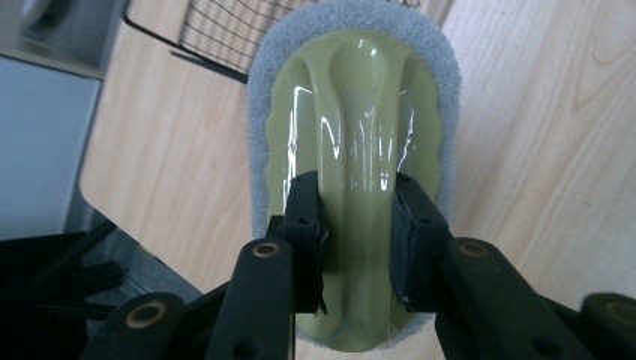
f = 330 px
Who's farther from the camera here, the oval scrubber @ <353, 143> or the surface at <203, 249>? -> the surface at <203, 249>
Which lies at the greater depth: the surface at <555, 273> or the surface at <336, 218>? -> the surface at <555, 273>
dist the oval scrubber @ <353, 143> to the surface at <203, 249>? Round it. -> 30 cm
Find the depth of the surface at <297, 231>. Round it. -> 8 cm
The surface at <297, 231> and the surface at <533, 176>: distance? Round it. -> 20 cm
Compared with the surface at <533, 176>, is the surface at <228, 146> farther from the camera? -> yep
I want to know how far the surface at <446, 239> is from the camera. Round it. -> 8 cm
